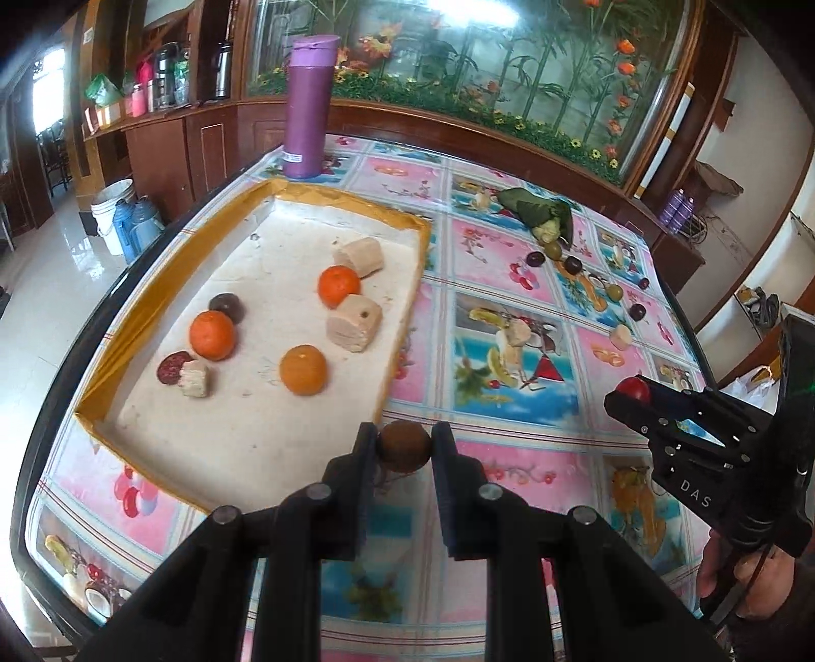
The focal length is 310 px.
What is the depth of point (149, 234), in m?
1.038
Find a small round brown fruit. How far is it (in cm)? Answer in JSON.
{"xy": [403, 444], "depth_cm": 11.0}
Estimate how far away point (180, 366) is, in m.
0.177
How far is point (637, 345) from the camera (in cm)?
32.9
